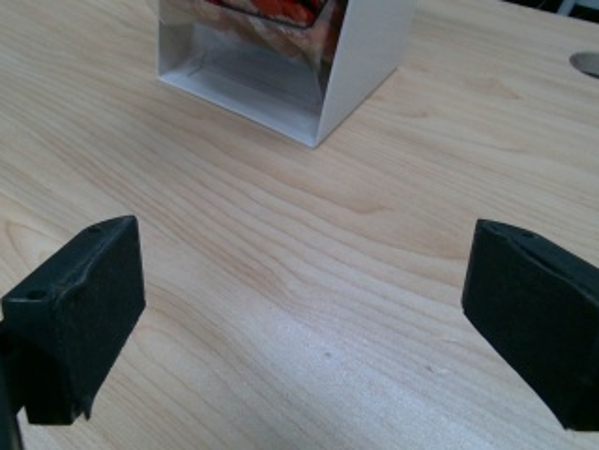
### How much distance separates the camera from the point at 530,195?
About 23.7 centimeters.

### Who's closer to the camera, the point at 392,389 or the point at 365,229?
The point at 392,389.

### What's the camera depth reading for the point at 98,270?
About 7.1 centimeters.

### How far off is the point at 399,263 from whoever took this picture?
About 19.9 centimeters.

### How far does the camera sit from the point at 467,385?
About 16.4 centimeters.

### Estimate the distance from the camera to the point at 98,402.
About 14.7 centimeters.

### Distance from the point at 365,229 to the point at 98,270?
About 15.7 centimeters.

